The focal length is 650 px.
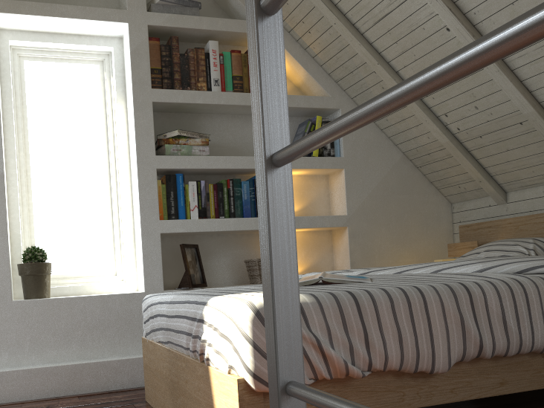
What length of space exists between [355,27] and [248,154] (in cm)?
90

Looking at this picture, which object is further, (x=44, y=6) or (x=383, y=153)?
(x=383, y=153)

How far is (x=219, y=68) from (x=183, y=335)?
1.91 m

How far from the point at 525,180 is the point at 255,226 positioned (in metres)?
1.37

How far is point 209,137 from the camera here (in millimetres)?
3472

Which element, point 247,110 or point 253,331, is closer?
point 253,331

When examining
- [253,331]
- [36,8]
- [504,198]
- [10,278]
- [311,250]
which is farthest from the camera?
[311,250]

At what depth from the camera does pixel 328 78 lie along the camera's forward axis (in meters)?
3.68

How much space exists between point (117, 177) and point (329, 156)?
1.15m

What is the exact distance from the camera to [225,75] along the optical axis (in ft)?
11.6

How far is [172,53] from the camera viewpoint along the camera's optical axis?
11.2 ft

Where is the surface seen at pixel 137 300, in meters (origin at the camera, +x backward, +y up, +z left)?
(-3.17, -0.47, 0.66)

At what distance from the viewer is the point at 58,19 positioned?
10.6ft

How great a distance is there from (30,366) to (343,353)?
1.99 meters

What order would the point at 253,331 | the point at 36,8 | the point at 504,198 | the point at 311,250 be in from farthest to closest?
the point at 311,250
the point at 504,198
the point at 36,8
the point at 253,331

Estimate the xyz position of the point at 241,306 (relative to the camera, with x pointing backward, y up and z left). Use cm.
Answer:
(-146, -23, 7)

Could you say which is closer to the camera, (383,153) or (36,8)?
(36,8)

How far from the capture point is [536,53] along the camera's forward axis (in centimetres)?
259

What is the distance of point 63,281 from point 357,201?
162cm

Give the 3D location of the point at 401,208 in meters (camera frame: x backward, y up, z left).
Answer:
(-3.75, -0.03, -0.74)

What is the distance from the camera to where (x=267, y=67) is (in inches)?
28.8

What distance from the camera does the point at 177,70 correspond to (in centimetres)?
342

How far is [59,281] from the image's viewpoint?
131 inches
